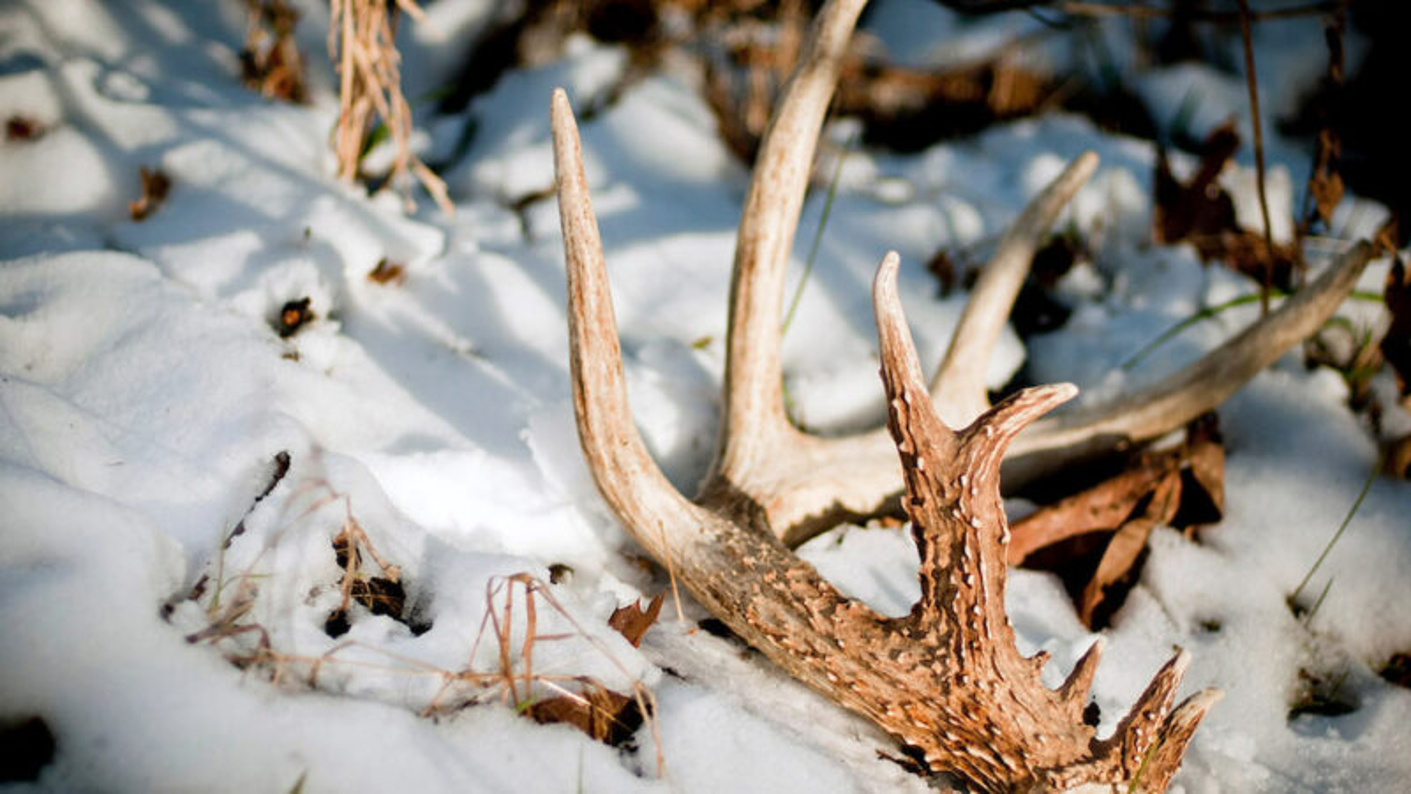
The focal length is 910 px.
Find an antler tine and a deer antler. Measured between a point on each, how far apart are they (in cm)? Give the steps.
Antler tine: pixel (604, 364), depth ~ 31.4 cm
Deer antler: pixel (845, 637), depth ~ 30.1 cm
Offset across the image ~ 12.2 cm
Depth offset = 31.4 - 30.1 = 1.3 cm
Total distance = sqrt(offset across the image**2 + depth offset**2) = sqrt(12.2**2 + 1.3**2) = 12.3 cm
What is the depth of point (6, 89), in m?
0.461
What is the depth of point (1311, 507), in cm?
39.5
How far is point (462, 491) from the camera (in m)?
0.353
